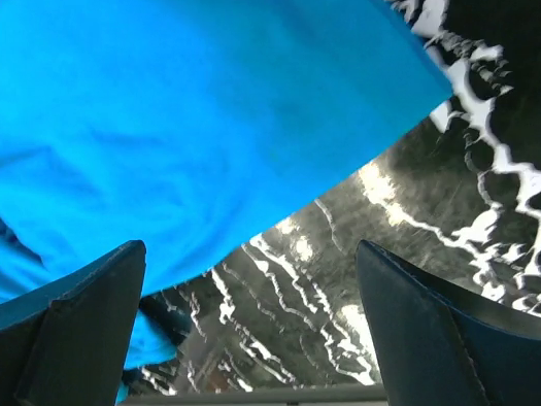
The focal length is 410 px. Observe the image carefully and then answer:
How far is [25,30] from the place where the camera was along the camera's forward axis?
0.572ft

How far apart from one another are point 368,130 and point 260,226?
0.233 feet

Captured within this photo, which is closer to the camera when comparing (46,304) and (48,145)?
(46,304)

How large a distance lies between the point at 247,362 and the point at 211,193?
0.506ft

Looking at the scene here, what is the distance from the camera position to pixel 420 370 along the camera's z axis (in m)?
0.096

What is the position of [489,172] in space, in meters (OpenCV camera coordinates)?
(0.082, -0.011, 0.153)

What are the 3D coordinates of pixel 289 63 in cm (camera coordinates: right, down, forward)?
(0.7, -5.3, 15.2)

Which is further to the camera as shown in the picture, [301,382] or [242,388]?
[242,388]

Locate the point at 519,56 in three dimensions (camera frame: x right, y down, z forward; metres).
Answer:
(0.079, -0.047, 0.130)

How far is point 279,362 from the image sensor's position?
276 millimetres

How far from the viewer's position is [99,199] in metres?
0.217

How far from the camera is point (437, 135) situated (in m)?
0.153

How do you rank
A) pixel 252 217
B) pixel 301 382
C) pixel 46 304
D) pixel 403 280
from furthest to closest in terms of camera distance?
pixel 301 382 → pixel 252 217 → pixel 403 280 → pixel 46 304

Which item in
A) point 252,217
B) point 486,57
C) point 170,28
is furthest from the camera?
point 252,217

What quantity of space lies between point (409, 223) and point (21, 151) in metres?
0.208

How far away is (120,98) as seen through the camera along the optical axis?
0.182 metres

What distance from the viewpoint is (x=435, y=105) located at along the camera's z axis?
144 mm

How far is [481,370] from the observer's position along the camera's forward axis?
71mm

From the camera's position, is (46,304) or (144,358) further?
(144,358)

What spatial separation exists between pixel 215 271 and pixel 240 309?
32 mm

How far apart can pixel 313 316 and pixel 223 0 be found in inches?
6.78

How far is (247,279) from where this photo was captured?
241 millimetres

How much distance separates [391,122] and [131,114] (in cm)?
11.5
